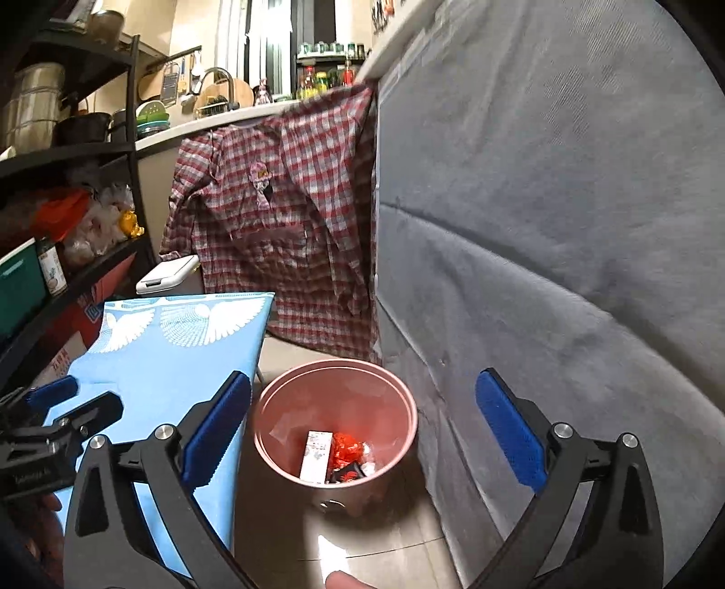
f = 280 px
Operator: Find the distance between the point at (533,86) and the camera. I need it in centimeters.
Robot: 9.6
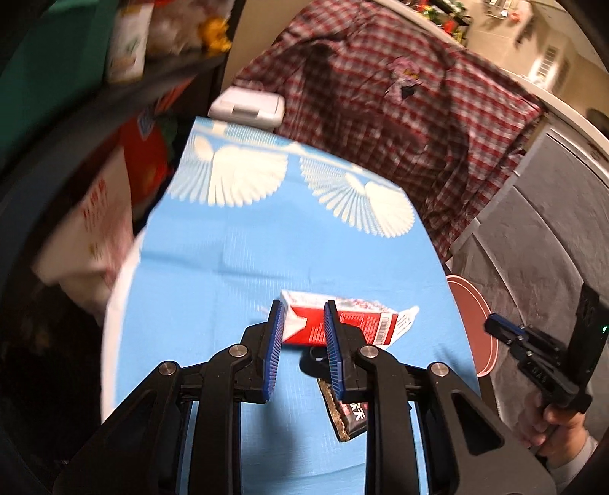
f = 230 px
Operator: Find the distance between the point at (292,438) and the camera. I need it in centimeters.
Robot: 15.9
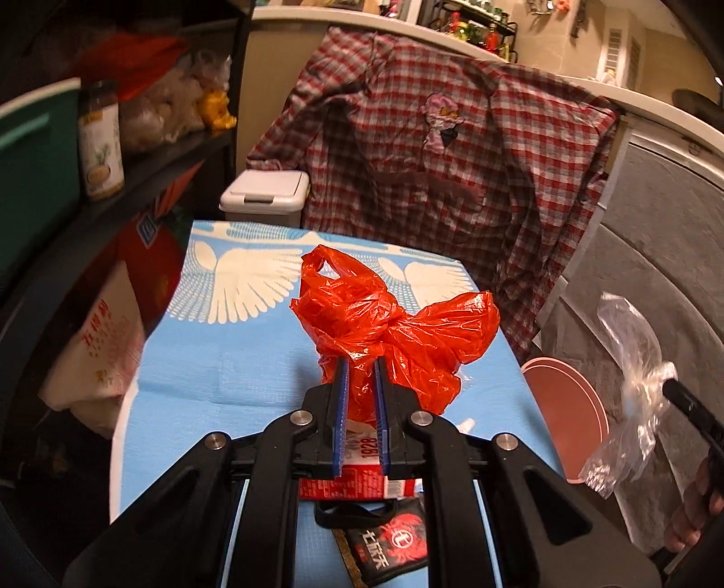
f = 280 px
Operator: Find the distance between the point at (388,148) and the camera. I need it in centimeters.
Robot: 64.5
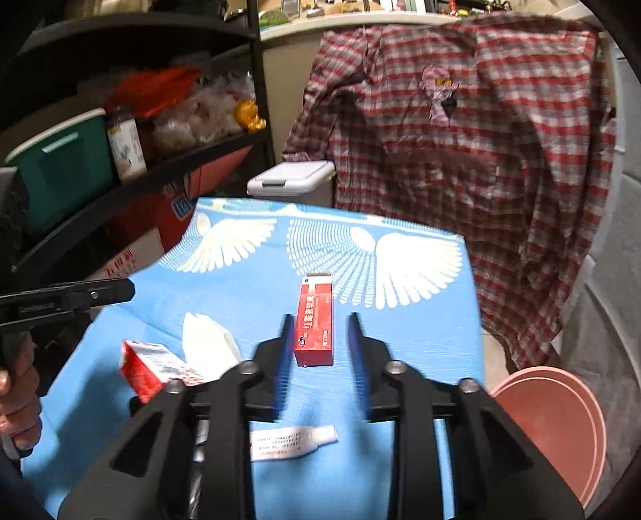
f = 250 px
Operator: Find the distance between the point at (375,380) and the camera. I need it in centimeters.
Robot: 7.6
